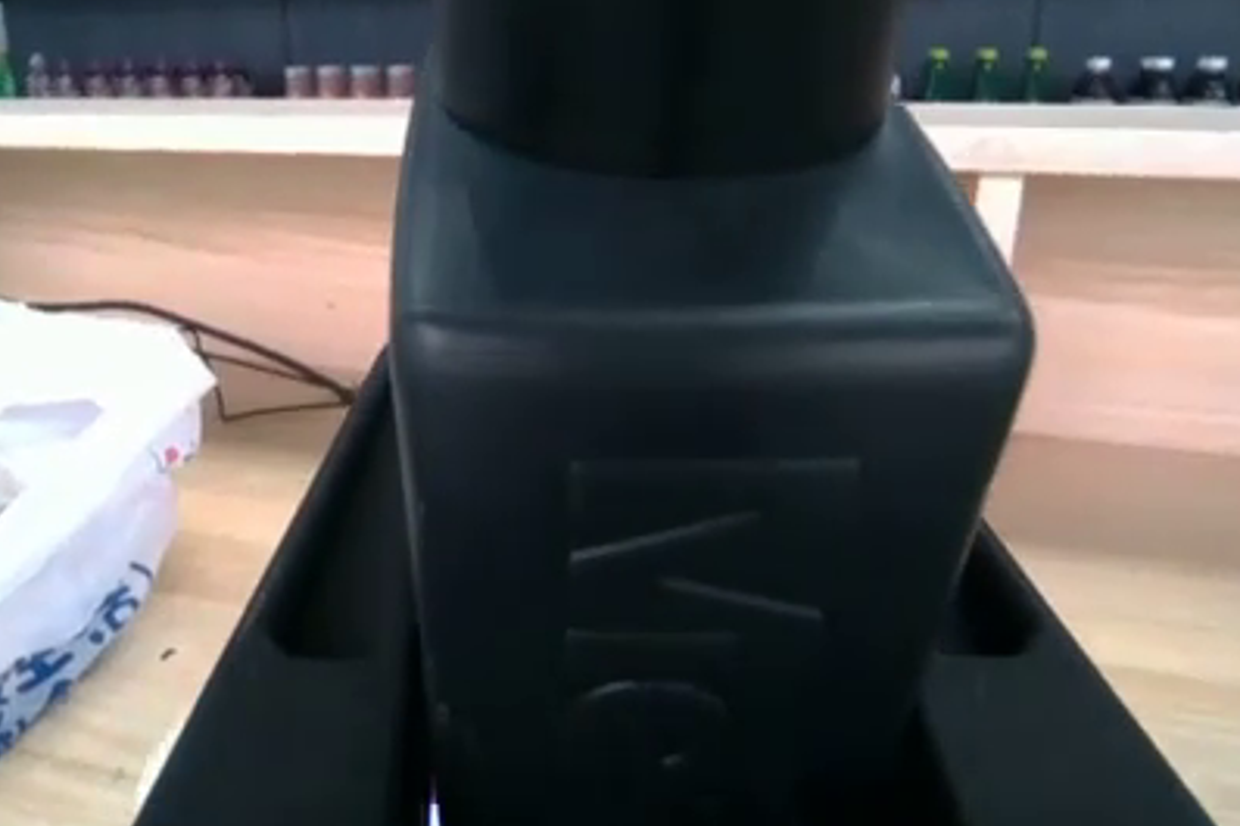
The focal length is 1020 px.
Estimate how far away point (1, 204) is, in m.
0.694
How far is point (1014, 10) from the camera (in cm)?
168.7
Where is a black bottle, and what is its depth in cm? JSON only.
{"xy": [715, 316], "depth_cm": 5.5}
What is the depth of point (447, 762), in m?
0.074
